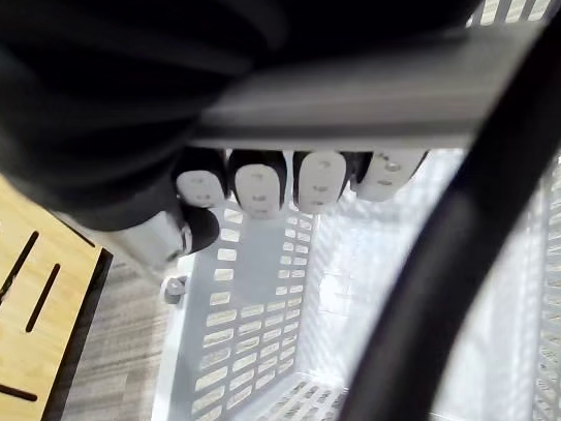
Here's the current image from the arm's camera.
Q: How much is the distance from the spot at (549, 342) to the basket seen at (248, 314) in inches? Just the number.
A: 9.3
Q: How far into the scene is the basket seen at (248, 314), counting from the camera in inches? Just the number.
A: 9.6
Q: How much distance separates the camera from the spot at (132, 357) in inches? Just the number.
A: 32.1
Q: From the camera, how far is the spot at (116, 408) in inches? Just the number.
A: 29.3
